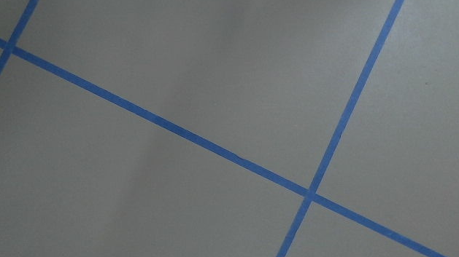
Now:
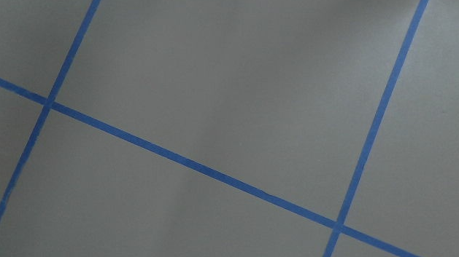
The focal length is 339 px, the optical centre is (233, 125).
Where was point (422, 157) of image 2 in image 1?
[401, 129]
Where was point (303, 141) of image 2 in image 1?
[280, 105]
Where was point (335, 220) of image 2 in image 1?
[307, 188]
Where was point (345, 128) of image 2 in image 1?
[325, 94]
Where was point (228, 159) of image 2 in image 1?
[200, 119]
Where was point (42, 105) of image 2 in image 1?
[2, 50]
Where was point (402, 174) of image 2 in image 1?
[379, 145]
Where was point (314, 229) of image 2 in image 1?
[285, 196]
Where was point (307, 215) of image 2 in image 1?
[279, 182]
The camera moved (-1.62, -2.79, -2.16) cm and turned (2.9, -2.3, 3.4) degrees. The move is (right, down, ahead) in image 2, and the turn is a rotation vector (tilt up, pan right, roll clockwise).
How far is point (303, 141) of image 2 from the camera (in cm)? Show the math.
Match in image 1: (280, 105)
Lens distortion: small
Without the rotation = (280, 105) rotated by (-2.9, 2.3, -3.4) degrees = (293, 119)
Parallax in y = 119 - 141 = -22 px
Pixels from centre = 119 - 125 = -6 px
Depth = (focal length · move down - pixels from centre · move ahead) / parallax = (339 · (-2.79) - (-6) · (-2.16)) / (-22) = (-945.81 - 12.96) / (-22) = -958.77 / (-22) = 43.6 cm
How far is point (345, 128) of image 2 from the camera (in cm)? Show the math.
Match in image 1: (325, 94)
Lens distortion: small
Without the rotation = (325, 94) rotated by (-2.9, 2.3, -3.4) degrees = (338, 105)
Parallax in y = 105 - 128 = -23 px
Pixels from centre = 105 - 125 = -20 px
Depth = (focal length · move down - pixels from centre · move ahead) / parallax = (339 · (-2.79) - (-20) · (-2.16)) / (-23) = (-945.81 - 43.2) / (-23) = -989.01 / (-23) = 43.0 cm
